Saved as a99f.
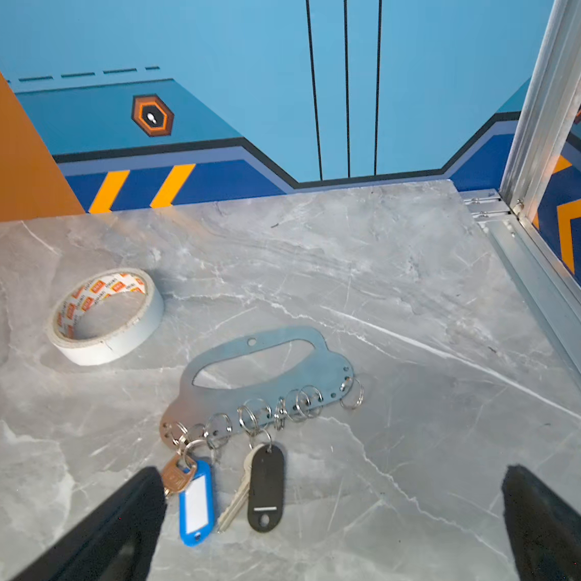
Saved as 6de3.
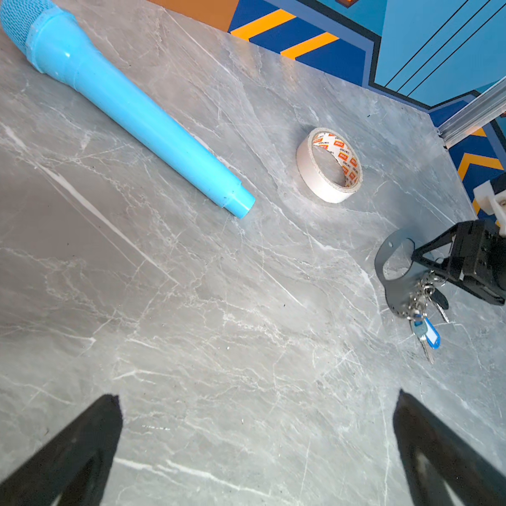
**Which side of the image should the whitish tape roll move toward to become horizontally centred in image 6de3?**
left

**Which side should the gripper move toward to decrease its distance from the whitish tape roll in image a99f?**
left

